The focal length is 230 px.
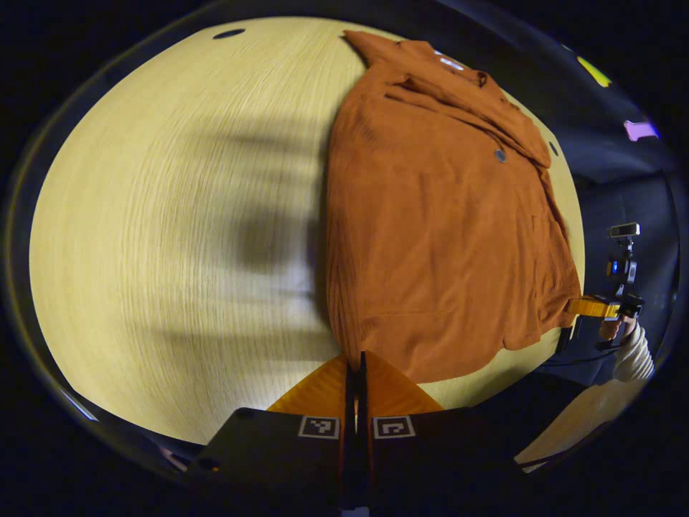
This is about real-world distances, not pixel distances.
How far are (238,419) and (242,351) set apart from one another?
0.114 m

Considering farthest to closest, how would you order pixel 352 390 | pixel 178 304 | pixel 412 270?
pixel 412 270 → pixel 178 304 → pixel 352 390

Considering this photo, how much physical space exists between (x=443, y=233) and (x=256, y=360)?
0.222m

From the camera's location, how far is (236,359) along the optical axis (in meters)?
0.160

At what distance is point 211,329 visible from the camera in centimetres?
15.6

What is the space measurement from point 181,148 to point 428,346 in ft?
1.061

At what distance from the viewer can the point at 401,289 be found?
200mm

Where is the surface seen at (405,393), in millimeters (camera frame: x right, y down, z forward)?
(27, 70, 86)

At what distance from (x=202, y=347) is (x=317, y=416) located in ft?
0.457

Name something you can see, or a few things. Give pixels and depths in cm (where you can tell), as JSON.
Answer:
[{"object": "rust-orange buttoned garment", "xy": [440, 237], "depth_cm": 21.5}, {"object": "light wooden table", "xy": [174, 237]}, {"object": "cream sleeve", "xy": [634, 355]}]

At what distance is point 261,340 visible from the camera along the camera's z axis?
0.547 ft

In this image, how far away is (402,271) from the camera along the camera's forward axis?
7.90 inches

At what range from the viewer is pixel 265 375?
0.166 meters

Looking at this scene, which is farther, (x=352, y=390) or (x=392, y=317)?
(x=392, y=317)

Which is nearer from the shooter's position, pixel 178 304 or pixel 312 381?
pixel 312 381

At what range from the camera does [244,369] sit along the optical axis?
0.161 metres

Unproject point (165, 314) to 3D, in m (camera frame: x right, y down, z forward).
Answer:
(-0.151, 0.052, 0.144)

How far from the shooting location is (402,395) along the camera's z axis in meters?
0.085
